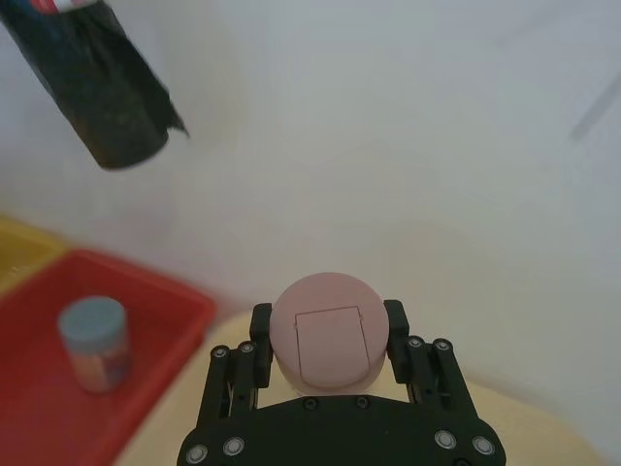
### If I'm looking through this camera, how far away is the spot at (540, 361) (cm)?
32.0 cm

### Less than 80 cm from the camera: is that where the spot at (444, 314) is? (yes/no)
yes

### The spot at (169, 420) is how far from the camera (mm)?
268 mm

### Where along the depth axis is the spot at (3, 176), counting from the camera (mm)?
409 mm

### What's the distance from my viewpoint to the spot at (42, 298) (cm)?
38.4 cm

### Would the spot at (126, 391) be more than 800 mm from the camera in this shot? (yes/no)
no

